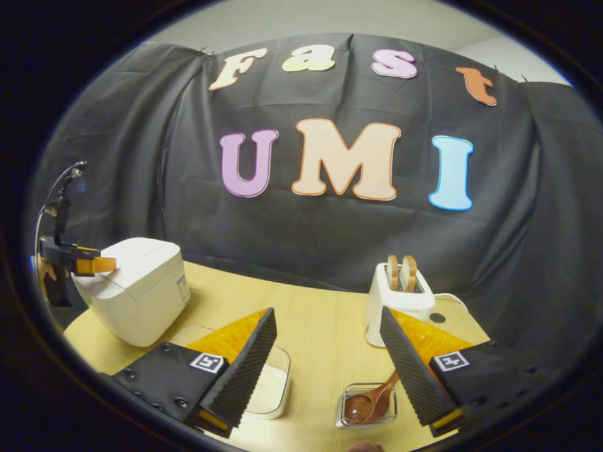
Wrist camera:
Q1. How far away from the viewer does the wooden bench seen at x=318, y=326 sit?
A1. It's roughly 46.1 centimeters from the lens.

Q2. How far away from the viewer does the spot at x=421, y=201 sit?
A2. It's roughly 59.1 centimeters from the lens.

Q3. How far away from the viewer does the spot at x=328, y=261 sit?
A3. It's roughly 74.6 centimeters from the lens.

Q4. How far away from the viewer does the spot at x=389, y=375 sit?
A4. It's roughly 27.7 centimeters from the lens.

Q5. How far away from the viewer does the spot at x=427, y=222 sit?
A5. It's roughly 59.0 centimeters from the lens.

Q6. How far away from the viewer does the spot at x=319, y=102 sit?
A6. It's roughly 62.2 centimeters from the lens.

